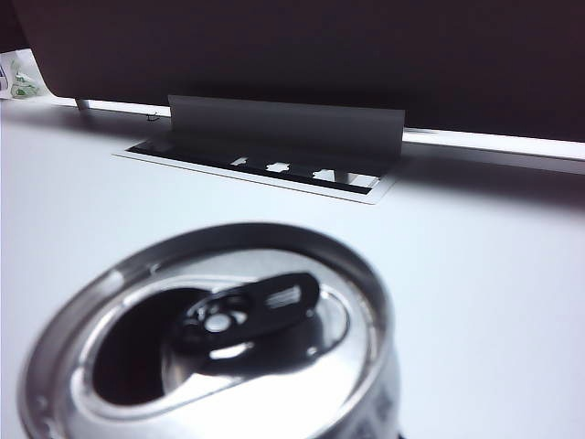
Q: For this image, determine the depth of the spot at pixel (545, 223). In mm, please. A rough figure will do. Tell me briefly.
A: Estimated at 325 mm.
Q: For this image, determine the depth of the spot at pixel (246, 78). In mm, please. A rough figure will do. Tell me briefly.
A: Estimated at 551 mm.
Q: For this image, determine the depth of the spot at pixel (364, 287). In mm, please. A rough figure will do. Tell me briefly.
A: Estimated at 291 mm.
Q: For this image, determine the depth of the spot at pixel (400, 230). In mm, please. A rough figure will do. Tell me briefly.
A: Estimated at 339 mm.
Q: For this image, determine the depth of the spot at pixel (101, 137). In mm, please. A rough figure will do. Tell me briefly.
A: Estimated at 655 mm.
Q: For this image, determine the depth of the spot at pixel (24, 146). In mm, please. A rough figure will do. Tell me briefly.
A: Estimated at 661 mm.
